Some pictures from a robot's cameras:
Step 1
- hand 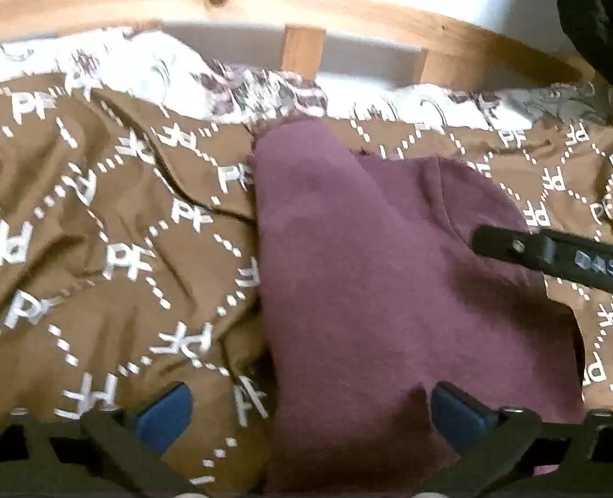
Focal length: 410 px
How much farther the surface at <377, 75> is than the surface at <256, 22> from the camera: 88 millimeters.
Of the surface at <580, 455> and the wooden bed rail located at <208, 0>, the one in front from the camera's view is the surface at <580, 455>.
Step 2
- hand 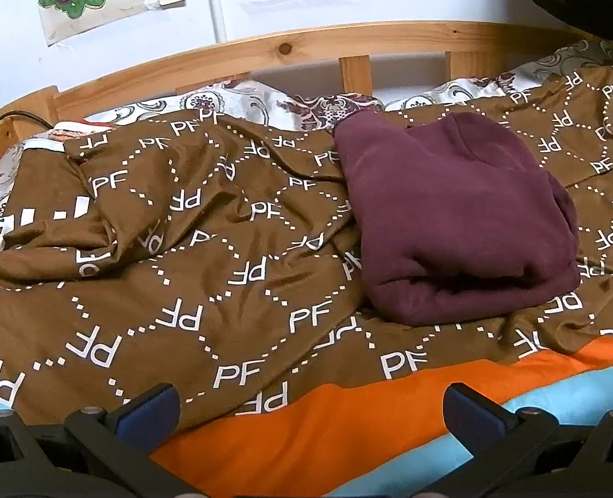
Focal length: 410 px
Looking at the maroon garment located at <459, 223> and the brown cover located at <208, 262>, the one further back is the brown cover.
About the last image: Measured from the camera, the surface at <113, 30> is 559 millimeters away.
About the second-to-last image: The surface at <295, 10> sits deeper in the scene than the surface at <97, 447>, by 342 millimeters.
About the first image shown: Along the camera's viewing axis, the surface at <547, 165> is 395 millimeters out.
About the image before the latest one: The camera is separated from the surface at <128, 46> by 351 millimeters.
